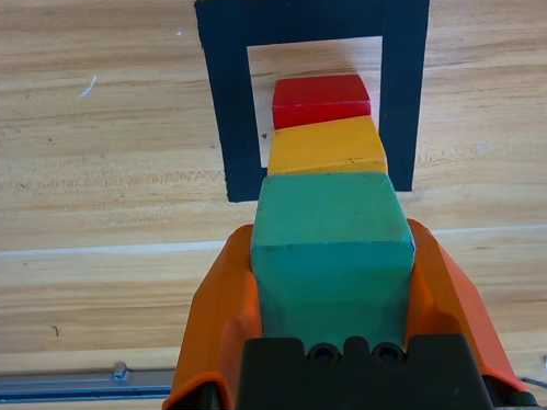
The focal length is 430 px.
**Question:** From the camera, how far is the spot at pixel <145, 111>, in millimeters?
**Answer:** 220 mm

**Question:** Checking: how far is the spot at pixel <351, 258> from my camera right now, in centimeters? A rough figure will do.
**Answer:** 11 cm

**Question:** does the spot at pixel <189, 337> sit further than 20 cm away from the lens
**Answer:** no

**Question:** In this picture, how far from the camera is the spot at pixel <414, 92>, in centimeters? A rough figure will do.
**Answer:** 21 cm

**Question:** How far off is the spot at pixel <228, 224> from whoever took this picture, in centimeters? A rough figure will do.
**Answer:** 25 cm

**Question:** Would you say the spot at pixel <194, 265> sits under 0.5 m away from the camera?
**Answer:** yes

